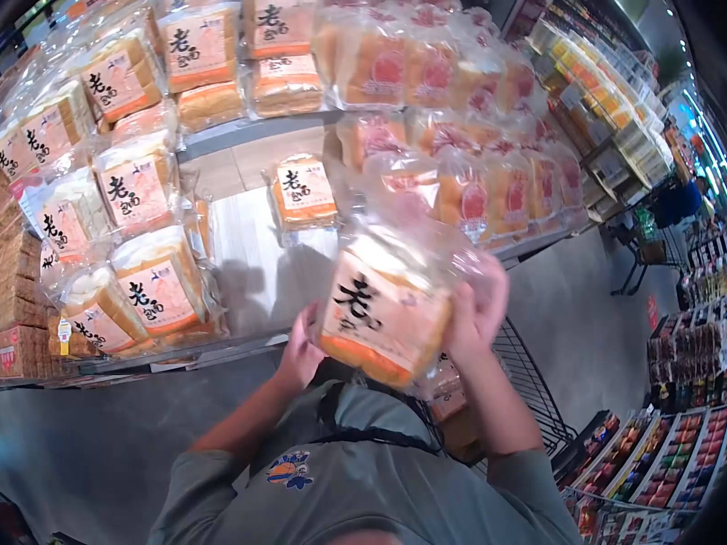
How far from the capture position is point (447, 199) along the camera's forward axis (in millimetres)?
519

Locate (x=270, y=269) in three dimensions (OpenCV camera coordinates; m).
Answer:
(-0.236, -0.007, 0.682)

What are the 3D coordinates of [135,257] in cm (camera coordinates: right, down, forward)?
(-44.9, -3.1, 41.5)

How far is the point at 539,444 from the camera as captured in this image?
0.319 meters

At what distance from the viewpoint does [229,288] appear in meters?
0.650

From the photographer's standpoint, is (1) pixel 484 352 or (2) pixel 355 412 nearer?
(1) pixel 484 352

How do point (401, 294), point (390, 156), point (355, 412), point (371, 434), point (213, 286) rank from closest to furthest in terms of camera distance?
point (401, 294), point (371, 434), point (355, 412), point (390, 156), point (213, 286)

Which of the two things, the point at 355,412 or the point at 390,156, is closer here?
the point at 355,412

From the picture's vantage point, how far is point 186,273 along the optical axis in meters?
0.458

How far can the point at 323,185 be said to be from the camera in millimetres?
676

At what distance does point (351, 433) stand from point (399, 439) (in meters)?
0.071

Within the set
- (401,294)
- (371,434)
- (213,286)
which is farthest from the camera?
(213,286)

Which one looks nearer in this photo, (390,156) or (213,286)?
(390,156)

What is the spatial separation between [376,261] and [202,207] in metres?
0.546

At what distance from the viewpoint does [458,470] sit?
26.4 centimetres

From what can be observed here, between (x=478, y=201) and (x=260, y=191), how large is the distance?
578 mm

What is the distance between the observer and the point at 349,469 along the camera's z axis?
0.255 m

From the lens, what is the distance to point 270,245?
702mm

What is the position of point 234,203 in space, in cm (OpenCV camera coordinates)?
(-36.8, -20.0, 72.7)

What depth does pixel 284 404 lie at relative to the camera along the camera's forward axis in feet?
1.270

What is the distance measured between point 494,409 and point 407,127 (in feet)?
1.873

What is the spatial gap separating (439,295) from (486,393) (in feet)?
0.530

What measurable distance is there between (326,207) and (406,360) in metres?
0.468
